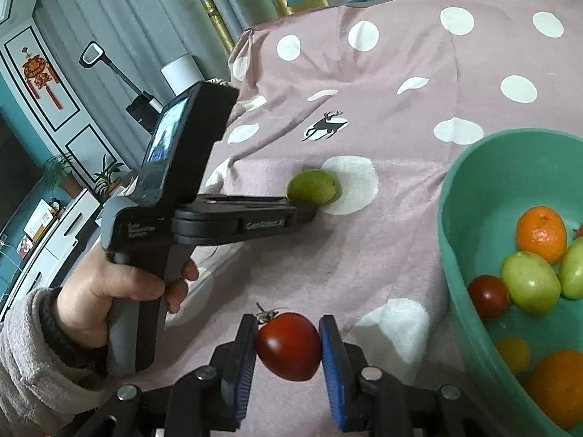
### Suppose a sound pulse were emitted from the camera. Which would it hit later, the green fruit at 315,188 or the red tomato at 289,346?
the green fruit

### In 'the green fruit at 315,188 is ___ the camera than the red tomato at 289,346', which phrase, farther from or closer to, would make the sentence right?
farther from

